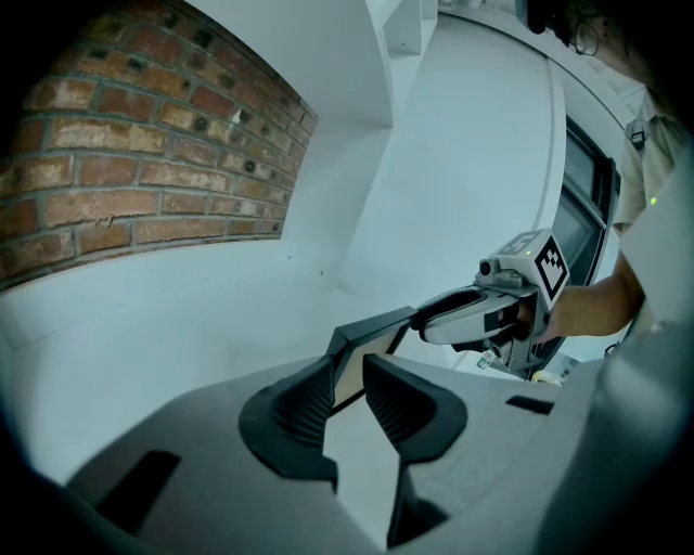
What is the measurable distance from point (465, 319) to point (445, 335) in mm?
25

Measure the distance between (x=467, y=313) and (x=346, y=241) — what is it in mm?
393

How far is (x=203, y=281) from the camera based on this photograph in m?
0.299

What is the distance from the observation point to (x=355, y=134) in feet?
1.267

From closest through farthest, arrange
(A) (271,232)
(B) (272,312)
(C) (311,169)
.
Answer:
(B) (272,312) → (C) (311,169) → (A) (271,232)

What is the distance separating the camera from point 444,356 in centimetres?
38.7

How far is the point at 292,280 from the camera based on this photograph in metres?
0.475

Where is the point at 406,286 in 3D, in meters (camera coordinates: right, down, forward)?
(0.169, 0.028, 0.471)

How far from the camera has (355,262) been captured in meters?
0.493

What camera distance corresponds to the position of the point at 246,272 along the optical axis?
1.346 ft

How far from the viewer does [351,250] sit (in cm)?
48.5

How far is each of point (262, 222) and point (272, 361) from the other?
1.599ft

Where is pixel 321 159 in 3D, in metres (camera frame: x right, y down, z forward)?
(-0.084, -0.359, 0.434)

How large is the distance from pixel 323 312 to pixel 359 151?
45.4cm

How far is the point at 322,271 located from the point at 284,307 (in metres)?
0.200

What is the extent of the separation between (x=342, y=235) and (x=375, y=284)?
179 millimetres

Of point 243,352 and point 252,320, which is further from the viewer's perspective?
point 252,320

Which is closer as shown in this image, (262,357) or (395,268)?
(262,357)

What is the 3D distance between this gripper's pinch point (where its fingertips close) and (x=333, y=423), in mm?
143

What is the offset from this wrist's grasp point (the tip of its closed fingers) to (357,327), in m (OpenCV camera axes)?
(-0.002, -0.015, 0.010)

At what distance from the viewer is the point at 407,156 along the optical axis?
14.73 inches

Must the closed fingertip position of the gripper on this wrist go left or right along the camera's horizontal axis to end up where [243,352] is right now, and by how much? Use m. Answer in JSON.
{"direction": "left", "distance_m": 0.167}

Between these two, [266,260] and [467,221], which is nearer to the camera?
[467,221]

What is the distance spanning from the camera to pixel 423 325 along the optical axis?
0.153m

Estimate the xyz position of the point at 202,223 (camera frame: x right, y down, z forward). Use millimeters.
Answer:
(-375, -137, 325)

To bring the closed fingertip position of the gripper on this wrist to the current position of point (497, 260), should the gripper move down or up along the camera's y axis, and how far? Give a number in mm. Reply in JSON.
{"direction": "up", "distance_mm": 74}

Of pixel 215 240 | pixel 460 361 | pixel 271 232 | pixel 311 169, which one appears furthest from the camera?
pixel 460 361
